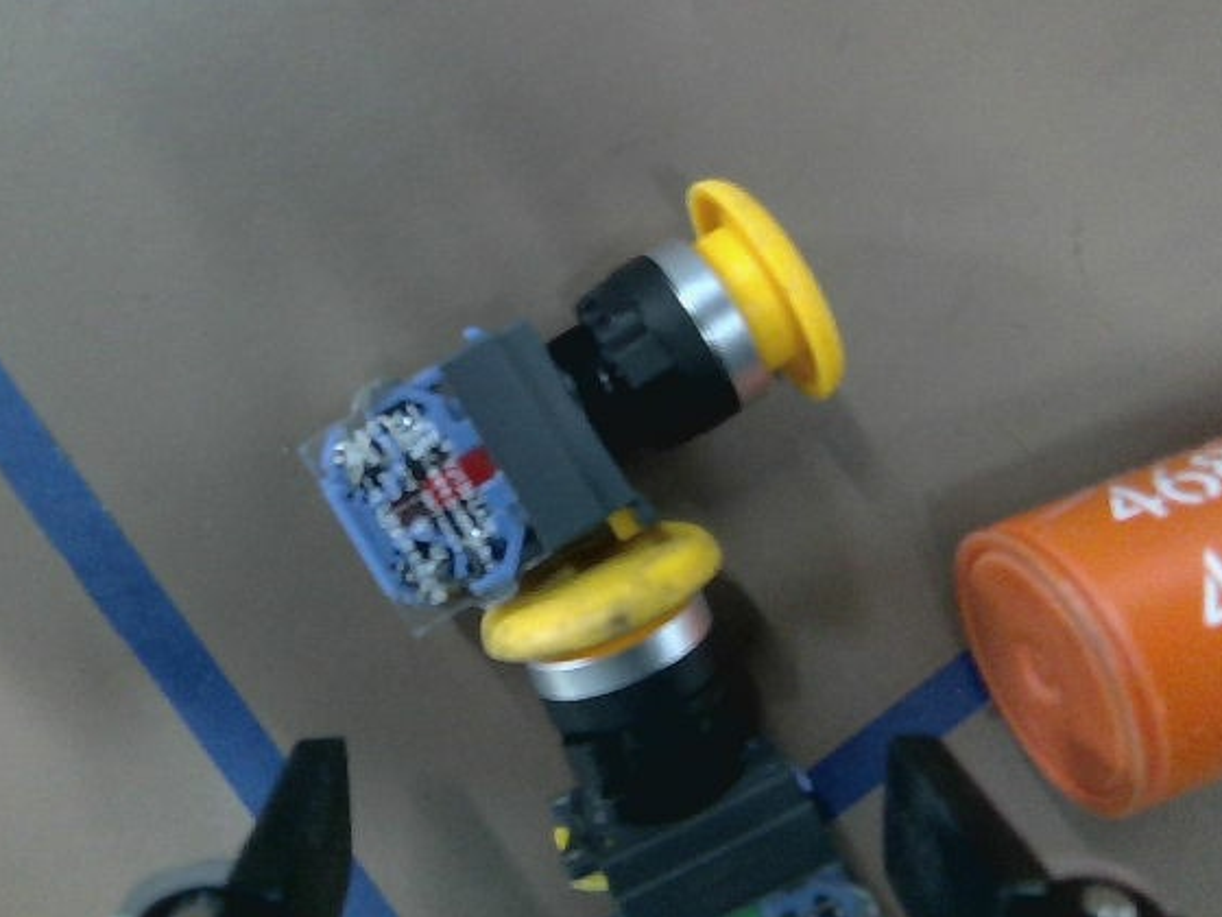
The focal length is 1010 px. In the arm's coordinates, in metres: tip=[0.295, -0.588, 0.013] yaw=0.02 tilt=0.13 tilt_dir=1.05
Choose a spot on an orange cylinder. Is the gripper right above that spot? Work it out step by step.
Orange cylinder: pixel (1098, 597)
Where the gripper would land: (622, 761)
Error right in the picture ≈ 0.063 m
Error up in the picture ≈ 0.030 m
Picture right, in the arm's axes = (cos(yaw), sin(yaw)) = (cos(0.02), sin(0.02)) = (1.000, 0.020)
Picture up, in the arm's axes = (-sin(yaw), cos(yaw)) = (-0.020, 1.000)
Move = error right * picture right + error up * picture up = 0.063 * (1.000, 0.020) + 0.030 * (-0.020, 1.000) = (0.062, 0.031) m
Goal = tip + move = (0.295, -0.588) + (0.062, 0.031) = (0.357, -0.557) m
Distance to move = sqrt(0.062^2 + 0.031^2) = 0.069 m
Lined up (within 0.02 m)? 0.069 >= 0.02, so no
